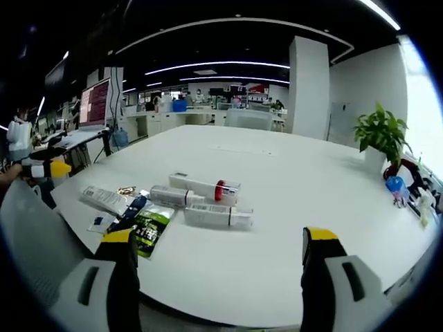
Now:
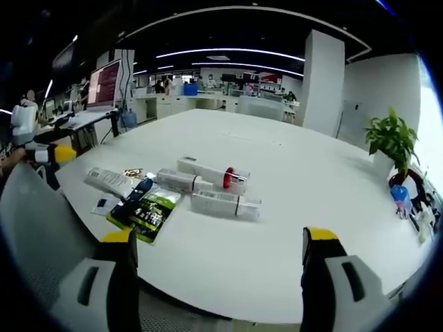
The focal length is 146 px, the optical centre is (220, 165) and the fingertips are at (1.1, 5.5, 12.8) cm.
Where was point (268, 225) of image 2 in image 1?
[262, 232]
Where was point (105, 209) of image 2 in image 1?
[102, 227]
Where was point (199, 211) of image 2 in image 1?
[192, 224]
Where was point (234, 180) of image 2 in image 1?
[226, 192]
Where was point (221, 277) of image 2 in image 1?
[219, 285]
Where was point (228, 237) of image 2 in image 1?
[223, 247]
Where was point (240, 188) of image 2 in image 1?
[232, 199]
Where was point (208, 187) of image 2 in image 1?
[200, 201]
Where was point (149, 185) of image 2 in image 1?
[143, 202]
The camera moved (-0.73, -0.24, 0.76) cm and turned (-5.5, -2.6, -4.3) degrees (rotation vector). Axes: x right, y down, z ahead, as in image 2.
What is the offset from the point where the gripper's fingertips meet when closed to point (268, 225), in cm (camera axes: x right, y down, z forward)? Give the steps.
Match in image 1: (262, 232)
Lens distortion: small
Without the rotation = (262, 232) rotated by (5.5, 2.6, 4.3) degrees = (263, 220)
Disparity in x = 263 − 268 = -5 px, too small to triangulate
Depth by eye ≈ 22.6 cm
Right of the camera ≈ 8.4 cm
Down from the camera ≈ 10.2 cm
From the fingertips = (right, down, depth) − fingertips = (8.4, 10.2, 22.6) − (1.1, 5.5, 12.8) = (7.3, 4.7, 9.8) cm
If I closed now, would that point be between the fingertips? no
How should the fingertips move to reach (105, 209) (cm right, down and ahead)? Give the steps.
Match in image 1: (102, 227)
Lens distortion: too large to triangulate
Depth by eye ≈ 20.8 cm
Right of the camera ≈ -22.1 cm
Down from the camera ≈ 8.5 cm
From the fingertips = (right, down, depth) − fingertips = (-22.1, 8.5, 20.8) − (1.1, 5.5, 12.8) = (-23.2, 3.0, 8.0) cm
If I closed now, would that point be between the fingertips? no
